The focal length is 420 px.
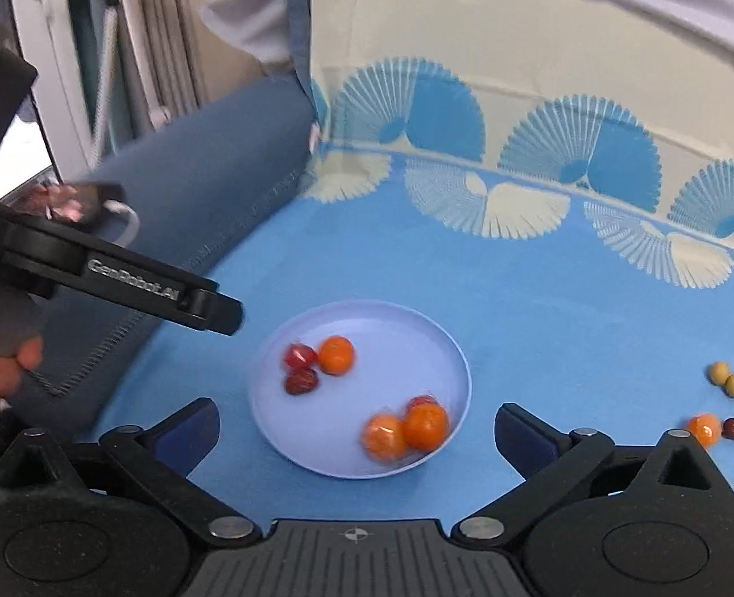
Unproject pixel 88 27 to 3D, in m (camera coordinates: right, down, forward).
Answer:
(-0.627, -0.620, 0.664)

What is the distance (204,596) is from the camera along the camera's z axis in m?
0.040

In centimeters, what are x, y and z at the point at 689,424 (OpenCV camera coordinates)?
(32.2, 12.3, 31.9)

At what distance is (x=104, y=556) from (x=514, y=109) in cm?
69.6

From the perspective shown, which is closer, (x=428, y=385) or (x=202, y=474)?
(x=202, y=474)

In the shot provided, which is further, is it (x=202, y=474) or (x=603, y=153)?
(x=603, y=153)

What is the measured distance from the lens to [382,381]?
0.398 m

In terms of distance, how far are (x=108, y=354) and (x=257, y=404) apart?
6.69 inches

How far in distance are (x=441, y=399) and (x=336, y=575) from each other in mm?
339

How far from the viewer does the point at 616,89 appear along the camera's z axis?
510 millimetres

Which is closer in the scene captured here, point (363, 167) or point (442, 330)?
point (442, 330)

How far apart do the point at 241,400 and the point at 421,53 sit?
57.3cm

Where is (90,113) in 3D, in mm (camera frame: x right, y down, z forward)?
(-679, -460, 816)

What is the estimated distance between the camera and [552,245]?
1.806 ft

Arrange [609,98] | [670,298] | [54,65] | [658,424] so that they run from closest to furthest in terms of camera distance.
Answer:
[658,424]
[670,298]
[609,98]
[54,65]

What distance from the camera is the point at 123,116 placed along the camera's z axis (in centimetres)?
79.7

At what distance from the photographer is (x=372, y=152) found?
70.4cm

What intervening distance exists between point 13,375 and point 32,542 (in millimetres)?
149

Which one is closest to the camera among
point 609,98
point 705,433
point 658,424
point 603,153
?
point 705,433

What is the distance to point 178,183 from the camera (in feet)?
1.524

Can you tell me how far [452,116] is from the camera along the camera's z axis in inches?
24.97

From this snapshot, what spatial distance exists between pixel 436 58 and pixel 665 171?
0.410 metres

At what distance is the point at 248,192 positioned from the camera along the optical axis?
57.1 centimetres
